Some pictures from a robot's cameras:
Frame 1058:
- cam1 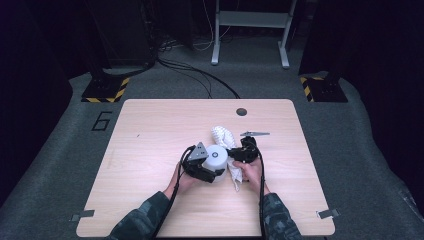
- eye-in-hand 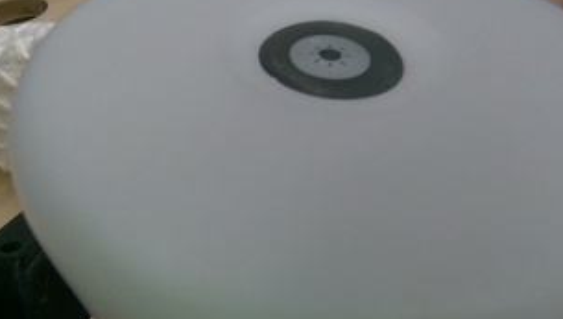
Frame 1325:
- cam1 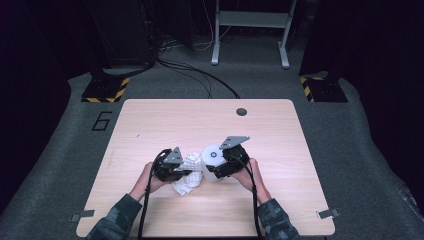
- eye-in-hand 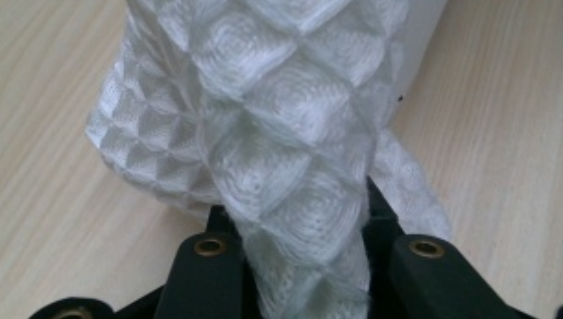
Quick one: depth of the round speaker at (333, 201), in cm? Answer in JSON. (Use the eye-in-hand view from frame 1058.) {"result_cm": 3.6}
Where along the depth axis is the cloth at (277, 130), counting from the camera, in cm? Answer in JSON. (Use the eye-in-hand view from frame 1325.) {"result_cm": 6.5}
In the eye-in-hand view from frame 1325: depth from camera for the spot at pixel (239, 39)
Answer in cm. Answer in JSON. {"result_cm": 6.5}
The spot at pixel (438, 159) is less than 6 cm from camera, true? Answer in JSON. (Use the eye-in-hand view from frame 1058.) {"result": true}
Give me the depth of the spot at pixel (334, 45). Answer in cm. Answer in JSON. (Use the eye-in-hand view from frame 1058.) {"result_cm": 5.5}
